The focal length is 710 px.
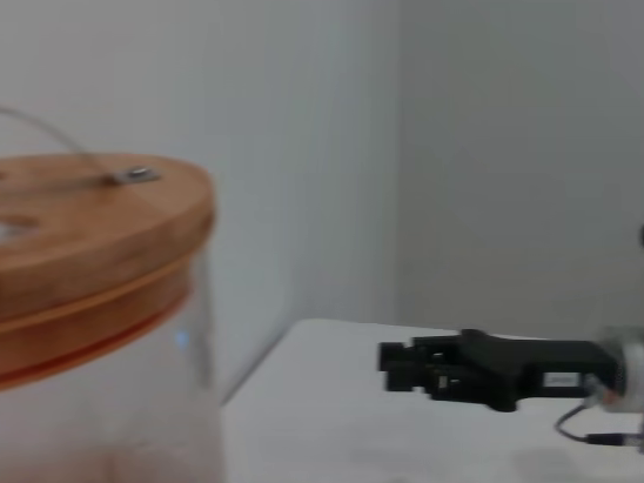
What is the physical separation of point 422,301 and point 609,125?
0.412 metres

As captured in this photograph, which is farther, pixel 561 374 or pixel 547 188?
pixel 547 188

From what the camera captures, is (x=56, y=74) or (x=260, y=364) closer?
(x=56, y=74)

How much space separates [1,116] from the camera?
1.342 feet

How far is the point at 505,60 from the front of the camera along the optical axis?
1077mm

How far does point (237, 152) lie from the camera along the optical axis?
0.665 m

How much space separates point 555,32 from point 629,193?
0.872 feet

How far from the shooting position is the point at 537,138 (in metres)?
1.095

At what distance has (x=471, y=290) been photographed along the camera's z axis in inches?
47.26

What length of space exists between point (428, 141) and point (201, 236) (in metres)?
0.968

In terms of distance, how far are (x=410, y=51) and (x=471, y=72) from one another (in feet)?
0.329

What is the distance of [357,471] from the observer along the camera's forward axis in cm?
55.8

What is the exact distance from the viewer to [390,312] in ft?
4.112

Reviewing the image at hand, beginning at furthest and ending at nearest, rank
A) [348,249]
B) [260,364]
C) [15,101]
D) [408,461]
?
[348,249] > [260,364] > [408,461] > [15,101]

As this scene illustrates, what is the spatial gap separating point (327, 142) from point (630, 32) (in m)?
0.480

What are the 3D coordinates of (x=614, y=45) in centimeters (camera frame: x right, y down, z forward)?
(41.7, -28.1, 102.3)

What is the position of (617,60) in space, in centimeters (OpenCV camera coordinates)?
(42.4, -26.0, 102.9)

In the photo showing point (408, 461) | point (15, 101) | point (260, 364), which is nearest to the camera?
point (15, 101)

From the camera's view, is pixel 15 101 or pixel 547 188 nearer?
pixel 15 101

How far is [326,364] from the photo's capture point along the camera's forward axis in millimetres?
724

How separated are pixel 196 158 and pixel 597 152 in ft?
2.322

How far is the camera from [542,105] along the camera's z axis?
1079mm

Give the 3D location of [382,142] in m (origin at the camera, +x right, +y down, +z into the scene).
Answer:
(0.094, -0.154, 1.109)
